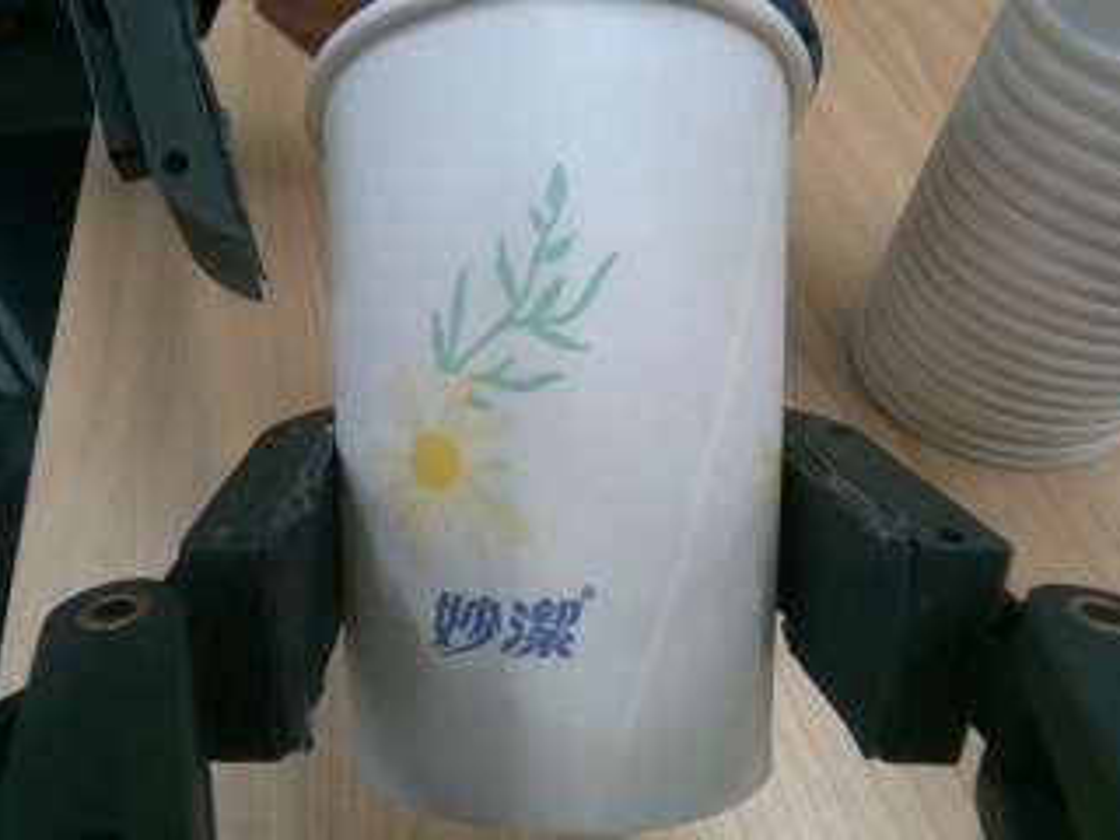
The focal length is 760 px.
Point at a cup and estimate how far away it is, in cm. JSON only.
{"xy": [551, 134], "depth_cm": 7.1}
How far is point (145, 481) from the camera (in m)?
0.21
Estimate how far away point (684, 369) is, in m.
0.07
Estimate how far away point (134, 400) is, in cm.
22.7
